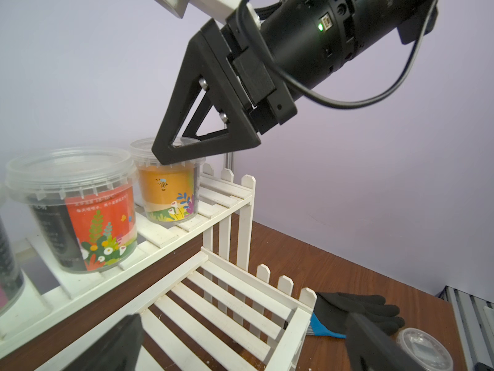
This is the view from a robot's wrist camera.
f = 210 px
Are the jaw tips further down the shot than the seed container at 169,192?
Yep.
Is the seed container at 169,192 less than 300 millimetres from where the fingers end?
Yep.
